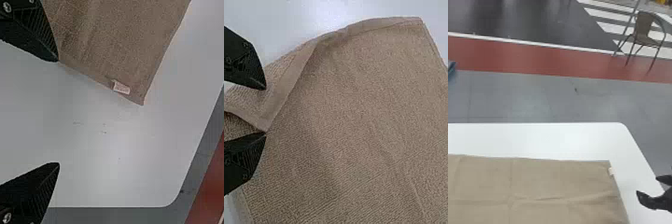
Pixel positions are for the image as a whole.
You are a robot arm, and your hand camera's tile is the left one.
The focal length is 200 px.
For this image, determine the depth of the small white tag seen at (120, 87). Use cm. 31.9 centimetres
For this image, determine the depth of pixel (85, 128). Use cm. 32.1 centimetres
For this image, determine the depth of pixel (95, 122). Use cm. 32.7 centimetres
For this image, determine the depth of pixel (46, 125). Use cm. 29.2 centimetres
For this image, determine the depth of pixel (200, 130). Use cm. 46.4 centimetres
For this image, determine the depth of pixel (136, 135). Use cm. 37.4 centimetres
